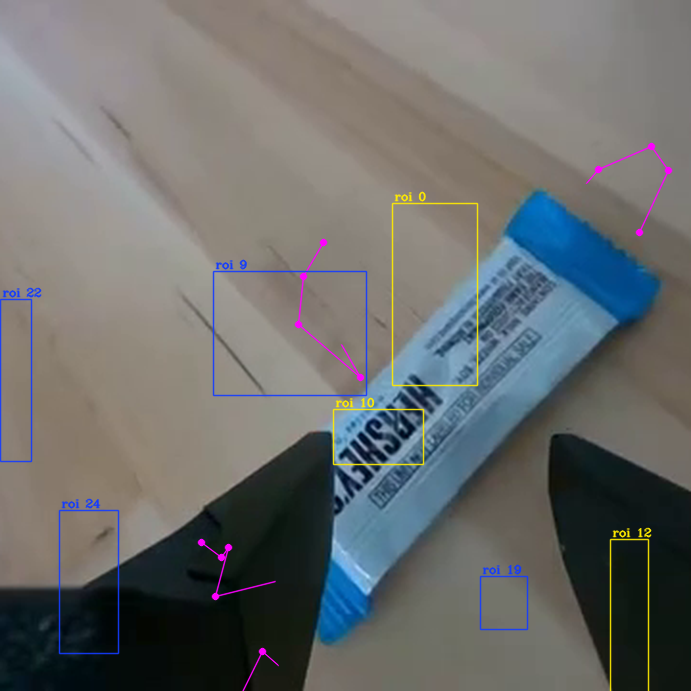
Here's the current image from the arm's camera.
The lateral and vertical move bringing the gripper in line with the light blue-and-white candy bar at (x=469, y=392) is 5 millimetres right and 7 millimetres up.
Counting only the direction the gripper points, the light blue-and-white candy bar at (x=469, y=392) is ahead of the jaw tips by 13 millimetres.
